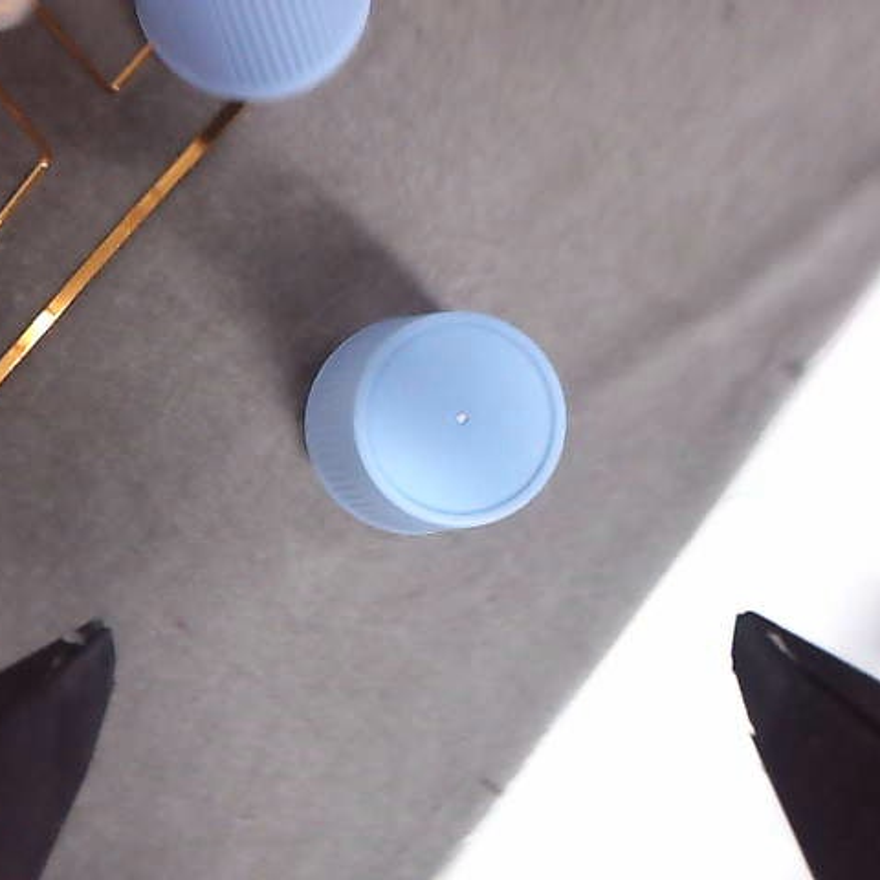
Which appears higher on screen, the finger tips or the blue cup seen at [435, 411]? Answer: the blue cup seen at [435, 411]
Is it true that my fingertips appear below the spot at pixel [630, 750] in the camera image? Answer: no
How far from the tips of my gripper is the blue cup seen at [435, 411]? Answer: 9.9 centimeters
